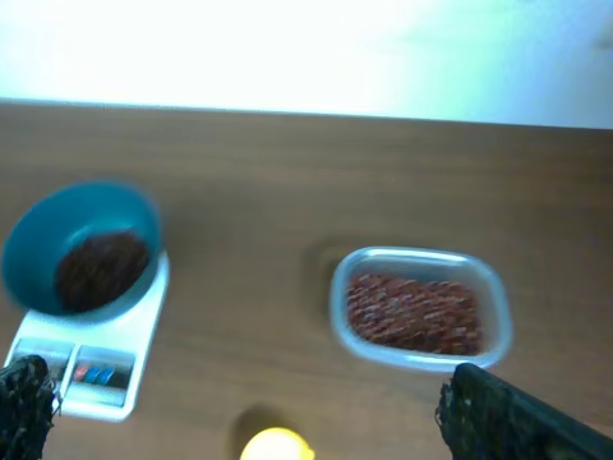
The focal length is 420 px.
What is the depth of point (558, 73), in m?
0.557
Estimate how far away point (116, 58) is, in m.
0.645
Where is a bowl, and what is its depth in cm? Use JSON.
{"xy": [425, 266], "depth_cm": 44.0}
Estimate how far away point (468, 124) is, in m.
0.641
